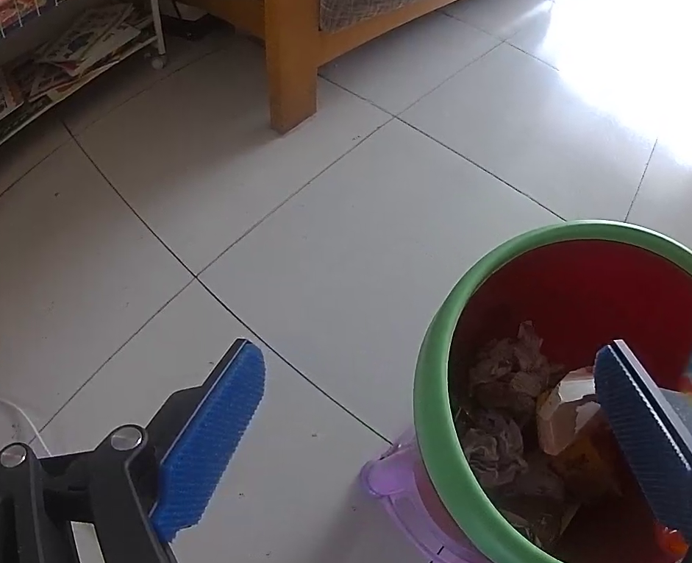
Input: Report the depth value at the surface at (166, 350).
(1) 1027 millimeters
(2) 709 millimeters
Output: 2
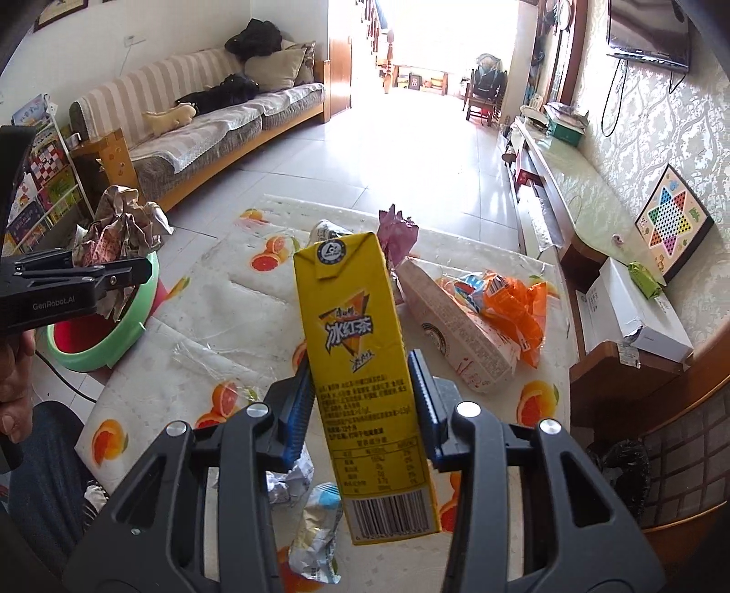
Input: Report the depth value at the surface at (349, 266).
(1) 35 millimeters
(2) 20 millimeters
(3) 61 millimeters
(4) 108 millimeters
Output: 4
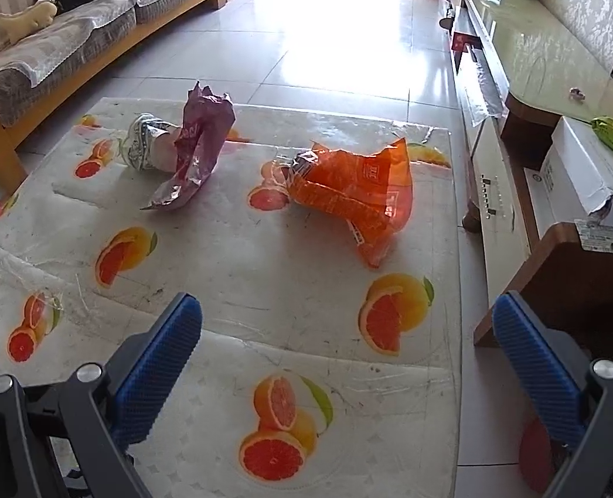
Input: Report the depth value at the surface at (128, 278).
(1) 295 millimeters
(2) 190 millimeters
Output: 1
